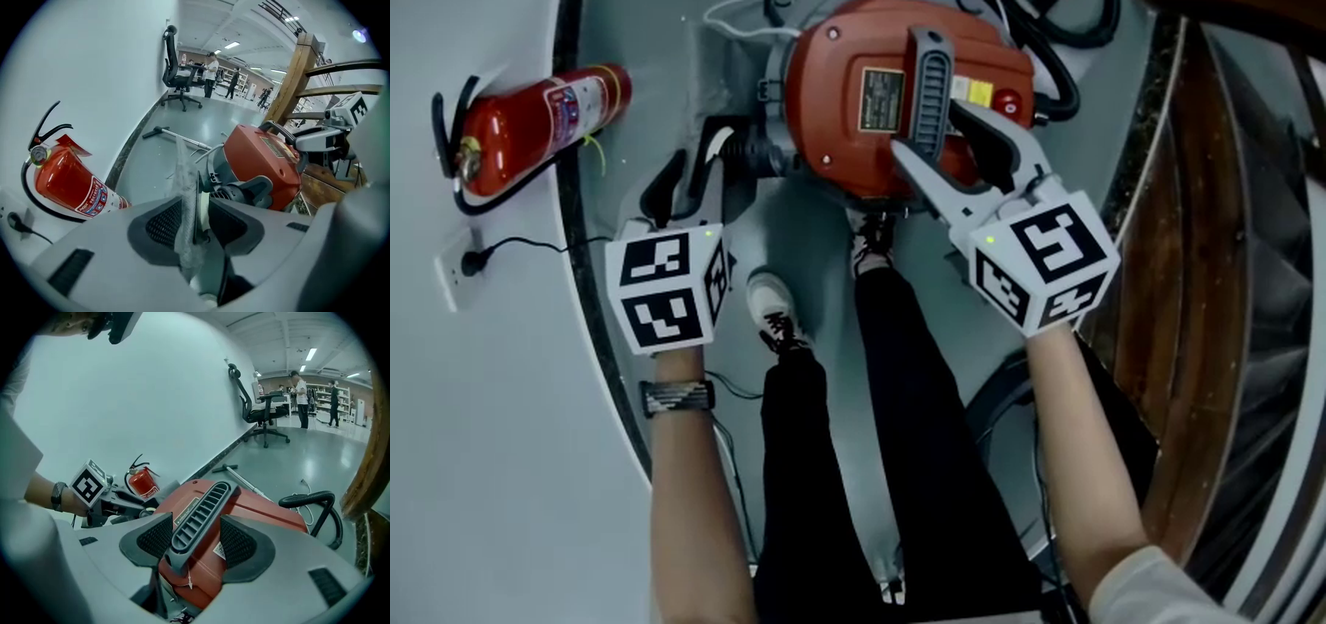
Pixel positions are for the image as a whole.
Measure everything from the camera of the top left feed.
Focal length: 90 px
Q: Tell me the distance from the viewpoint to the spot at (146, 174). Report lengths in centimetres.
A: 51.0
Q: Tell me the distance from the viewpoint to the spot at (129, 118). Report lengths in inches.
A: 21.7
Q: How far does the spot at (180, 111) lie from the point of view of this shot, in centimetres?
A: 123.9
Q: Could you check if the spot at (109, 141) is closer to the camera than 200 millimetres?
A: no
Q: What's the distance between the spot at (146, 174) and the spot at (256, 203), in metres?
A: 0.552
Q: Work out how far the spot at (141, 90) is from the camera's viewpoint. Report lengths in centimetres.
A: 62.9
